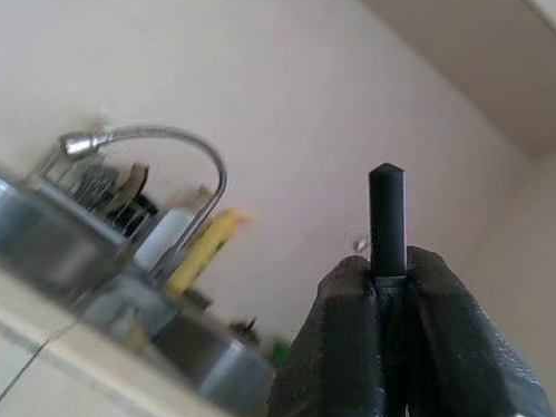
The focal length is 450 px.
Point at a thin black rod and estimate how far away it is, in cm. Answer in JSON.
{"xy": [388, 226], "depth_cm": 8.4}
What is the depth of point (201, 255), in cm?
90.7
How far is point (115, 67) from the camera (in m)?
0.878
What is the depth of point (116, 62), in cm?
87.8
